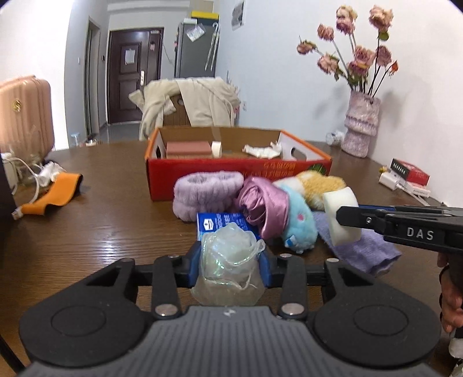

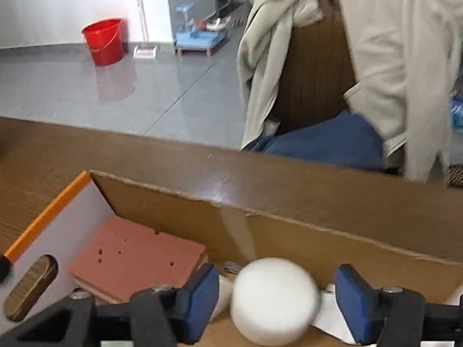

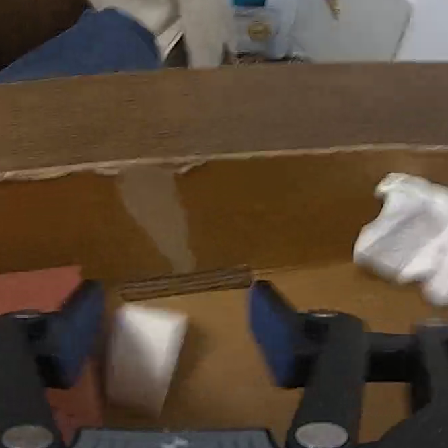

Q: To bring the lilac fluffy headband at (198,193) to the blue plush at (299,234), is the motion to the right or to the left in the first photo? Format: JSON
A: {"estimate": "right"}
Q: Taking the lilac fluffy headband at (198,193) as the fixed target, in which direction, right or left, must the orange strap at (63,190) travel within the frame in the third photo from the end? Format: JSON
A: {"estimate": "right"}
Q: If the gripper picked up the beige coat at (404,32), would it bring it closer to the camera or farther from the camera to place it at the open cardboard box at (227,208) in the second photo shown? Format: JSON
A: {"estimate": "closer"}
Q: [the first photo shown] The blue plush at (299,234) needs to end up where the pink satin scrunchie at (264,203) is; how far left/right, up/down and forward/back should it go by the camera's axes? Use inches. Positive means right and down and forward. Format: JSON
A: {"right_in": -1.6, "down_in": -1.4, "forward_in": -0.2}
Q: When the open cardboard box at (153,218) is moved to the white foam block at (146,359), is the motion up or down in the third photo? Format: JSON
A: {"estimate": "down"}
